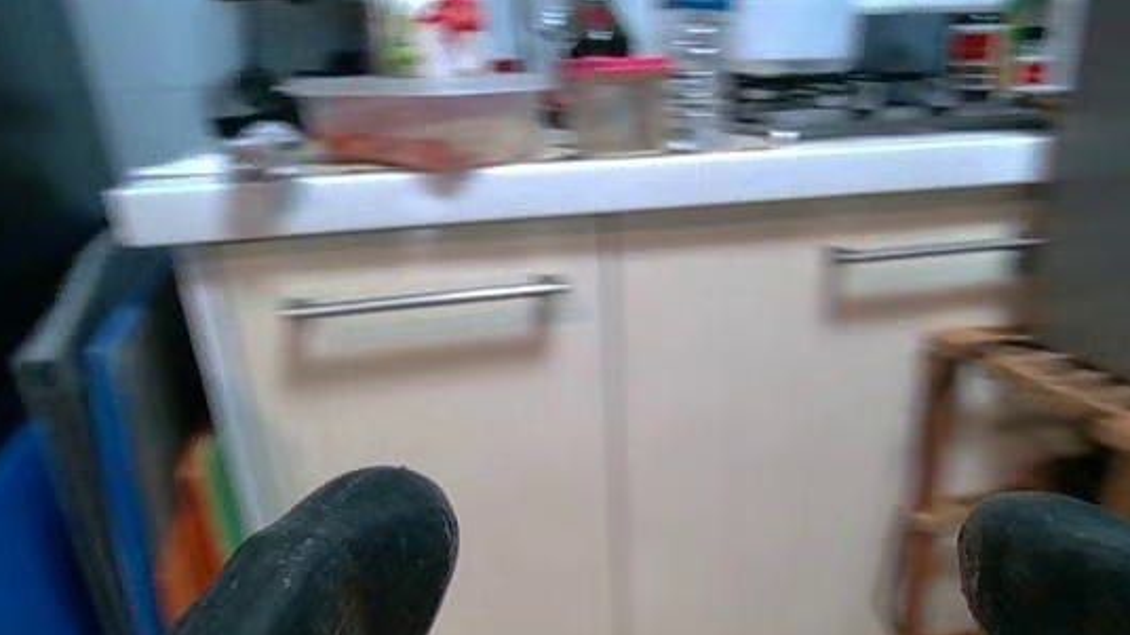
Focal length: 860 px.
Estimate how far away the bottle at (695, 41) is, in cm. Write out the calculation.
Physical size ≈ 4.3 cm
Endpoints: (669, 41), (726, 41)
Apparent size = 726 − 669 = 57 px
Distance = focal length × physical size / apparent size = 860 × 4.3 / 57 = 64.9 cm
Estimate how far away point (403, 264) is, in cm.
60.3
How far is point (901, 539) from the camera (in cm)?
85.0
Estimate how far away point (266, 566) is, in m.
0.072
